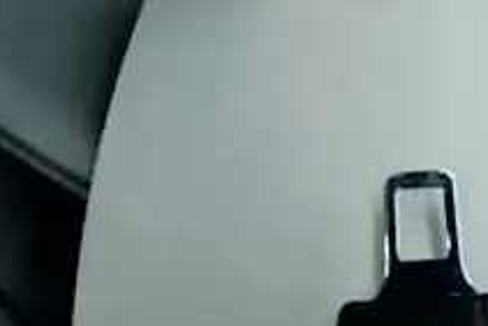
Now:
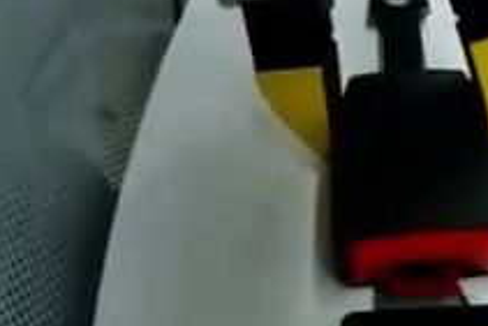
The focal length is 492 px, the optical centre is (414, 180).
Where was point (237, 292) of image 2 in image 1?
out of view
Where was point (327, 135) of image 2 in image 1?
out of view
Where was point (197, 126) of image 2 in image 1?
out of view
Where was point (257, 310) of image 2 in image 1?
out of view
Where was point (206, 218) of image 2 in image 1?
out of view
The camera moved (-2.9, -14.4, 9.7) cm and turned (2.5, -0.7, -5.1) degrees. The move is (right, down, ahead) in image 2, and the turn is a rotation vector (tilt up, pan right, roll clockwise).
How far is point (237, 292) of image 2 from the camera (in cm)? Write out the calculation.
In image 1: out of view, so can't triangulate
Depth by eye ≈ 15.0 cm
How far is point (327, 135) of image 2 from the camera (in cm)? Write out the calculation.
In image 1: out of view, so can't triangulate
Depth by eye ≈ 15.6 cm
